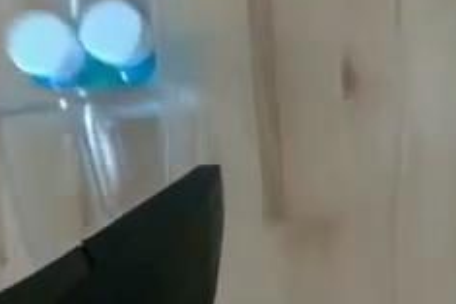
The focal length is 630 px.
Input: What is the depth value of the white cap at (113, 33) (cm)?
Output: I'd say 27 cm.
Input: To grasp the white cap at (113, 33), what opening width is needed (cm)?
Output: roughly 3 cm
